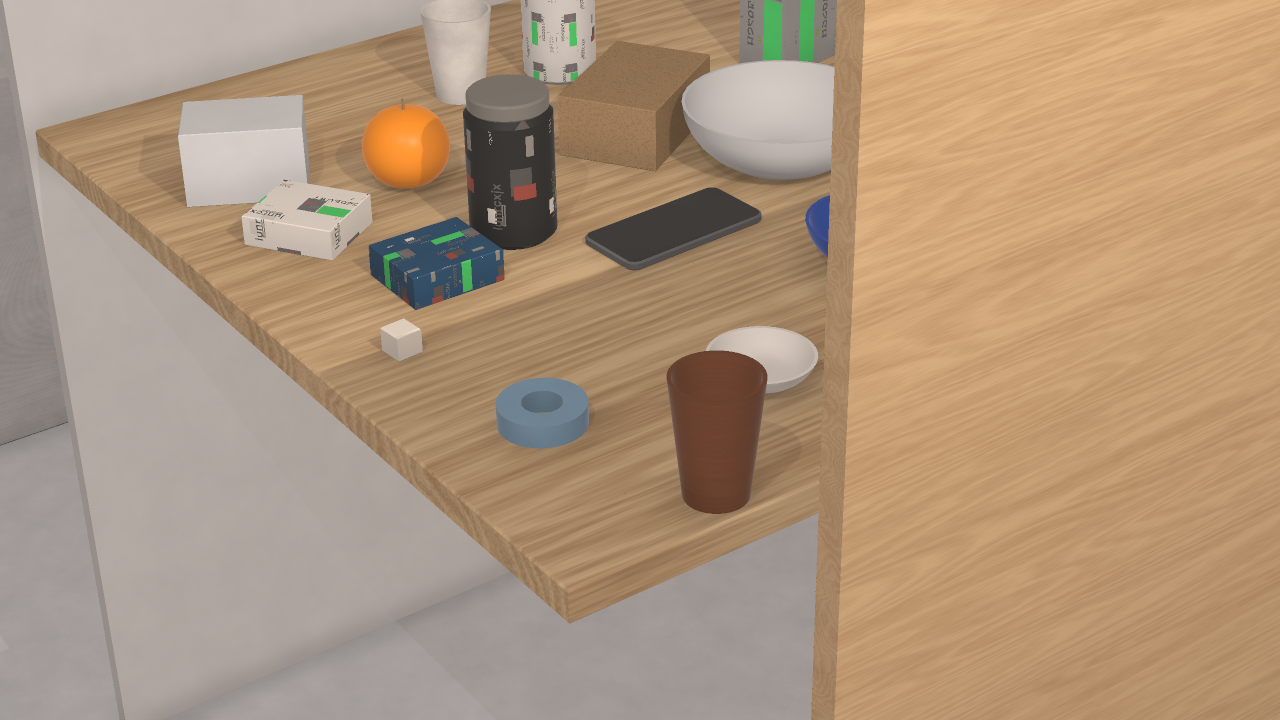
<question>For this image, determine the depth of the box at (436, 262). Use m. Round it.</question>
<answer>1.8</answer>
<question>For this image, determine the depth of the bowl at (773, 352). Use m. Round it.</question>
<answer>1.8</answer>
<question>For this image, determine the depth of pixel (197, 393). Use m. Round it.</question>
<answer>2.4</answer>
<question>For this image, determine the depth of the block at (401, 340). Use m. Round it.</question>
<answer>1.8</answer>
<question>For this image, determine the depth of pixel (248, 129). Use m. Round it.</question>
<answer>2.0</answer>
<question>For this image, determine the depth of the cup at (456, 45). Use m. Round it.</question>
<answer>2.1</answer>
<question>Tell me how far into the scene pixel (257, 163) sits, measured from the camera. Use m. Round it.</question>
<answer>2.0</answer>
